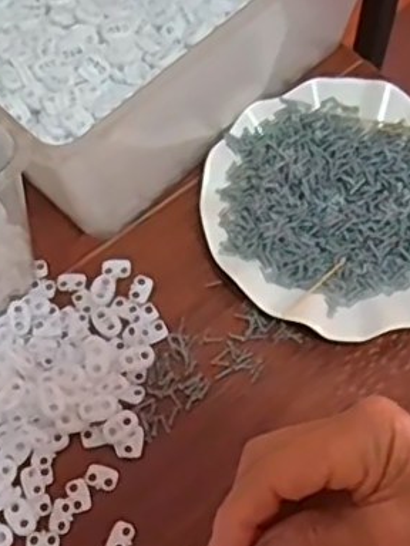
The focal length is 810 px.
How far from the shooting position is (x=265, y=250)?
51.1cm

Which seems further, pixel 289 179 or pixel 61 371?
pixel 289 179

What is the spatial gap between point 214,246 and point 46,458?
0.17 meters

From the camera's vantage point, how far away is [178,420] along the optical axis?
48.5cm

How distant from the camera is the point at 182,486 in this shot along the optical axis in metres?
0.47

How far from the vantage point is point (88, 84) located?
1.823ft

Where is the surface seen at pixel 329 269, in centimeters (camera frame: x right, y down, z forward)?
(7.8, -0.2, 51.1)

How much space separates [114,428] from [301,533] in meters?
0.20

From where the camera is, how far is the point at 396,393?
1.619 ft

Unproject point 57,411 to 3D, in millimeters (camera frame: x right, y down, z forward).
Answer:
(-87, 82, 476)

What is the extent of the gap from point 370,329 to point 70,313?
0.613 ft

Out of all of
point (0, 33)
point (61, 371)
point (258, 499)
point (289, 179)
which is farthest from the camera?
point (0, 33)

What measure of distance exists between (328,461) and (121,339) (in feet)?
0.80

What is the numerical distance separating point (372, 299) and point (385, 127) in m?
0.13

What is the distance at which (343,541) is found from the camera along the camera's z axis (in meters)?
0.29

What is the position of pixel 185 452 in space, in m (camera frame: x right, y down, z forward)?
(-0.011, 0.105, 0.474)

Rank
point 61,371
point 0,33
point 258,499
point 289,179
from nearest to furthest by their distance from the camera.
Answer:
point 258,499 < point 61,371 < point 289,179 < point 0,33

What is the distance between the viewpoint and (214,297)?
0.52m

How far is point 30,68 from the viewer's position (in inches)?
22.37

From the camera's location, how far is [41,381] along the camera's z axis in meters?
0.48

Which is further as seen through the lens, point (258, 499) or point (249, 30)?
point (249, 30)

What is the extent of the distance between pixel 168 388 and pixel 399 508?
0.763ft

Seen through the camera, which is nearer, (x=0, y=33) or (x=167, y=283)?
(x=167, y=283)
